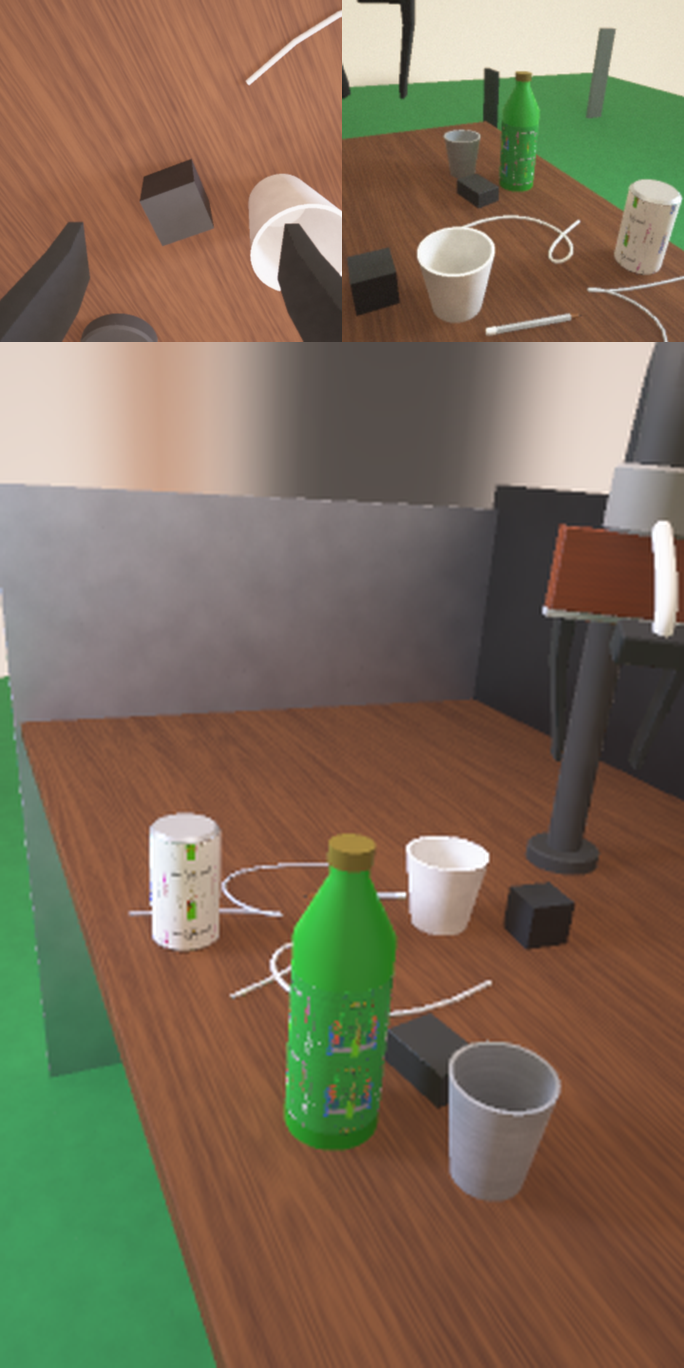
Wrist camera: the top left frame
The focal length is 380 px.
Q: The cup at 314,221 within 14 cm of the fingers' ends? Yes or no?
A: no
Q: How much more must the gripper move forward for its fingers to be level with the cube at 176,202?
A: Still 0.176 m.
